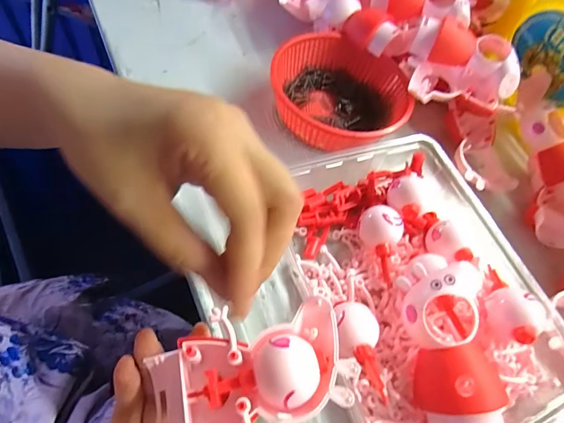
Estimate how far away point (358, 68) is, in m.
0.34
